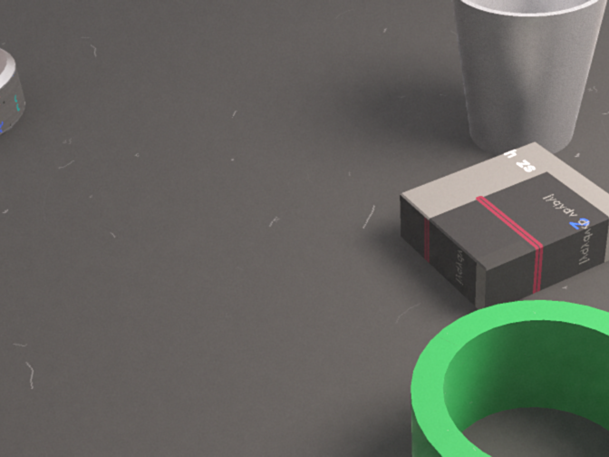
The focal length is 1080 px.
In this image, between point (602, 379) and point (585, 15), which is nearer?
point (602, 379)

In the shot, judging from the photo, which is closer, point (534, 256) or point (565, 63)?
point (534, 256)

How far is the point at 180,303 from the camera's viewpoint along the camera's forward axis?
20.27 inches

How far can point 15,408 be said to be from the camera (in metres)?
0.467

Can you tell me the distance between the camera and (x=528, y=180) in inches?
20.73

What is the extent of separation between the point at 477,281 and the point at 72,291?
19.6cm

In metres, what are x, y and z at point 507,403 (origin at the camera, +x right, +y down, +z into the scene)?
(0.083, 0.072, 0.444)

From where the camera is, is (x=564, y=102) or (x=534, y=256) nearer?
(x=534, y=256)

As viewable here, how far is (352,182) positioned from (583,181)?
0.406ft

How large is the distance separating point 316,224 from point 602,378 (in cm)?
18.3

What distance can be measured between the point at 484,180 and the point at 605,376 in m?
0.138

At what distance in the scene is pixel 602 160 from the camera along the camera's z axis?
22.97 inches

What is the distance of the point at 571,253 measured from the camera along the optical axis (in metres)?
0.499

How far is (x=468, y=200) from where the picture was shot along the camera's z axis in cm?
51.7

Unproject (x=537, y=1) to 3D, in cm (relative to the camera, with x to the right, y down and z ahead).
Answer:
(12.8, -12.5, 59.9)

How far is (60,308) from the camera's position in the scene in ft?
1.700

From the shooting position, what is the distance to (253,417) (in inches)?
17.83
